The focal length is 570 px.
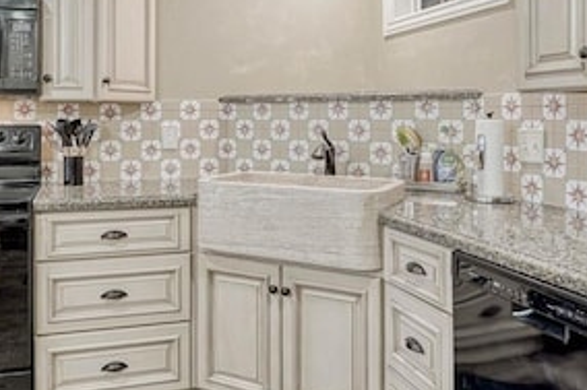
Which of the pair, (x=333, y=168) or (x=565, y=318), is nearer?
(x=565, y=318)

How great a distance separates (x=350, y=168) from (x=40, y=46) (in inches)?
57.4

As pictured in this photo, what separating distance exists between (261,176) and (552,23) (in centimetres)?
130

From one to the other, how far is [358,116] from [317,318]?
0.94m

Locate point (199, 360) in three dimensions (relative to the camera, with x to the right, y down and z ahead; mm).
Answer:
(-387, 640, 2354)

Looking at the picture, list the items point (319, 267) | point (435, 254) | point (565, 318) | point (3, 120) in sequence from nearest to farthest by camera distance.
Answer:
point (565, 318), point (435, 254), point (319, 267), point (3, 120)

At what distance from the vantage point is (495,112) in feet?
7.41

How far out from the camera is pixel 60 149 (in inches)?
100

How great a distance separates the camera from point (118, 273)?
2.21m

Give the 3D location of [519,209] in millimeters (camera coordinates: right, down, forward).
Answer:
(737, 33, 2031)

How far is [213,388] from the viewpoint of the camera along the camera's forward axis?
2.34m

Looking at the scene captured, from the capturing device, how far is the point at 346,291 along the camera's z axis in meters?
2.05

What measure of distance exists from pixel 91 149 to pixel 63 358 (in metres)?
0.94

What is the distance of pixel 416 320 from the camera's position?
1.82m

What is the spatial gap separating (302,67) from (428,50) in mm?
674

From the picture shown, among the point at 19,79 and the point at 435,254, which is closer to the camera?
the point at 435,254

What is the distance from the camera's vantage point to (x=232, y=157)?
2859 mm

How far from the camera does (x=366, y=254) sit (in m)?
1.96

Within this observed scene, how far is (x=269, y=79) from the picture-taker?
2978 mm

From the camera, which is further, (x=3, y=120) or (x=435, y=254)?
(x=3, y=120)

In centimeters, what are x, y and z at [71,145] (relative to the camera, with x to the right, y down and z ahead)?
(-101, -22, 248)

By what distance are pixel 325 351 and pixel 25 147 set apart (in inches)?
60.4

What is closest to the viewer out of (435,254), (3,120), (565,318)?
(565,318)
